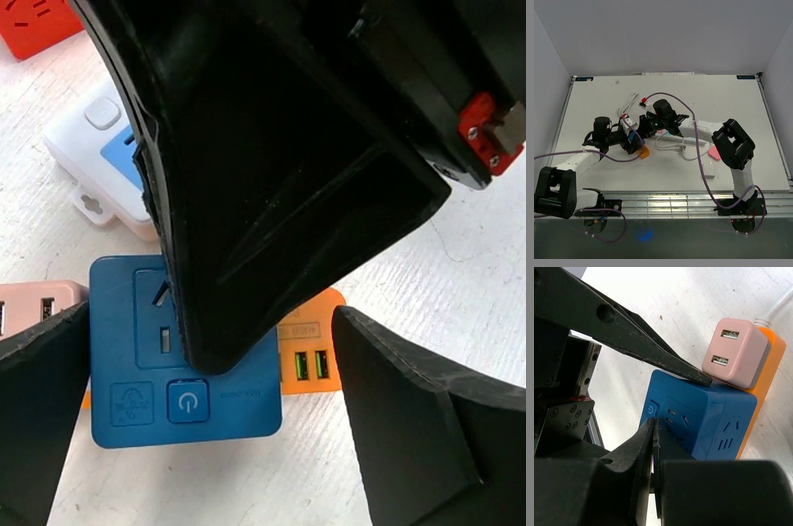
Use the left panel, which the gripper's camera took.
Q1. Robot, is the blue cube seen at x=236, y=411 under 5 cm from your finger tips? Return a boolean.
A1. true

